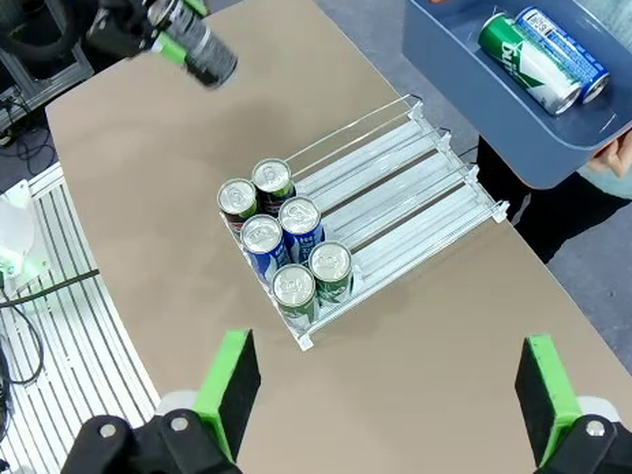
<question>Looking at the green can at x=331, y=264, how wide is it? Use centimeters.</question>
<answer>4.5 cm</answer>
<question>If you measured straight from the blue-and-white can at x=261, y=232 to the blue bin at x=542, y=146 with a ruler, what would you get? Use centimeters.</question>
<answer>34.1 cm</answer>
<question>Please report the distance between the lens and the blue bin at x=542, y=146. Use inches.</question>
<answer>19.5 in</answer>
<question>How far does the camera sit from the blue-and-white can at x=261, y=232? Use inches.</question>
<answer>23.1 in</answer>
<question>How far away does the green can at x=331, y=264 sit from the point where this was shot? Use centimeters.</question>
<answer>57.9 cm</answer>
